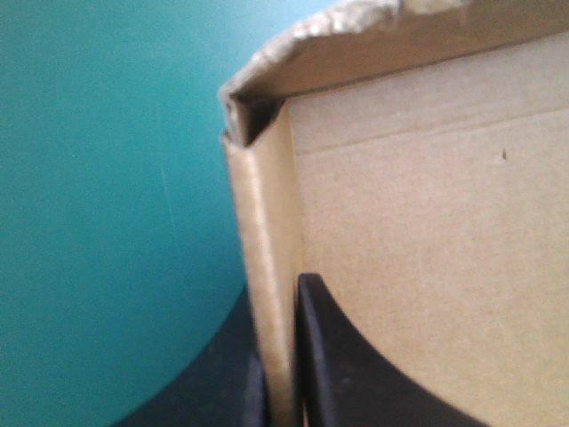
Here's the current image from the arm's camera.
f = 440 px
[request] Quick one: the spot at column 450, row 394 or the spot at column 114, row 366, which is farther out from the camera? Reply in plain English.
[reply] The spot at column 114, row 366, I'd say.
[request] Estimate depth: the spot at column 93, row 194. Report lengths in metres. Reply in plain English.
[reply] Depth: 0.290 metres.
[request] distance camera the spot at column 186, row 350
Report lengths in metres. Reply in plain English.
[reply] Looks like 0.275 metres.
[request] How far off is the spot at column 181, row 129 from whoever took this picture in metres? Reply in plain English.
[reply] The camera is 0.288 metres from the spot at column 181, row 129.
